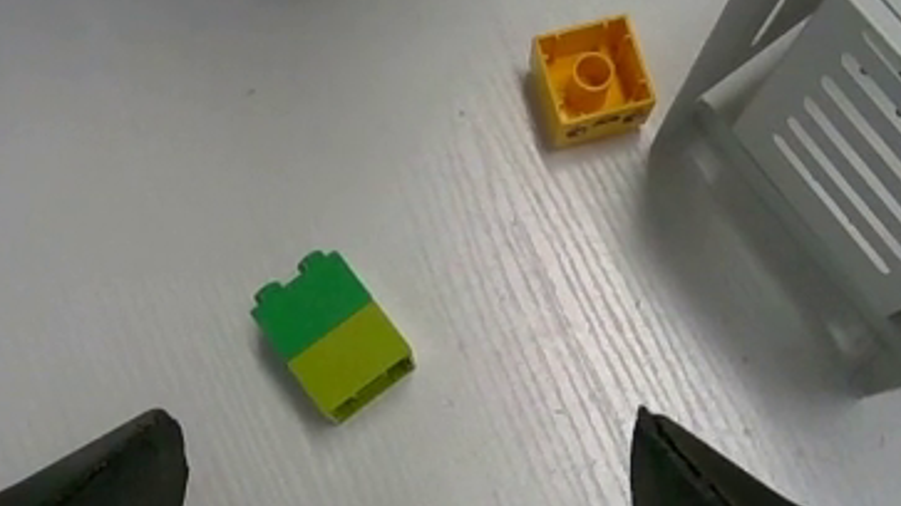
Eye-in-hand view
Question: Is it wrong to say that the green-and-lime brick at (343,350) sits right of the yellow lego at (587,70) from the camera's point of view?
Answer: yes

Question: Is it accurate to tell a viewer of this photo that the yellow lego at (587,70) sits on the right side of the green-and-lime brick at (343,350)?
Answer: yes

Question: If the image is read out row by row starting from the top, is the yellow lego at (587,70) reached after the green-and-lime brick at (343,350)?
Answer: no

